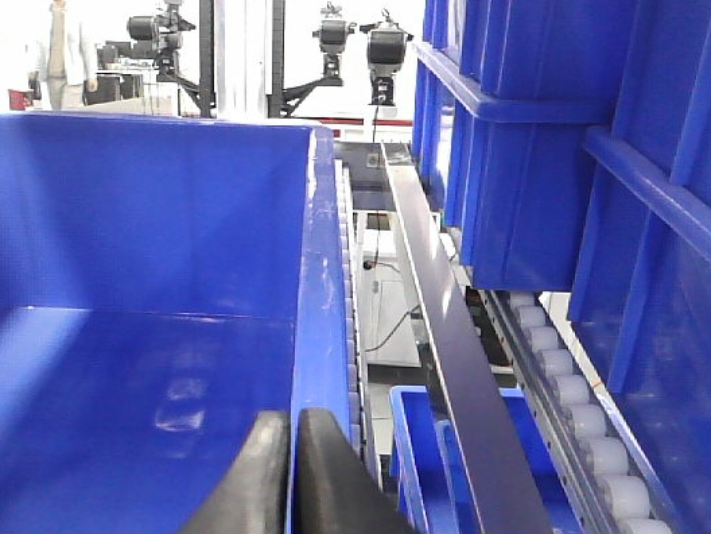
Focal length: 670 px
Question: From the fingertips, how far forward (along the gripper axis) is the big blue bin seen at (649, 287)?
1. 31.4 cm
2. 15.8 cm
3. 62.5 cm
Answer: 1.

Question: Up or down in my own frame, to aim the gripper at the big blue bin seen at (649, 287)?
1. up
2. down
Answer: 2.

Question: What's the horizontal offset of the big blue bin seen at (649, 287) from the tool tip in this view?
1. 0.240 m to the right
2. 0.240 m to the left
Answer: 1.

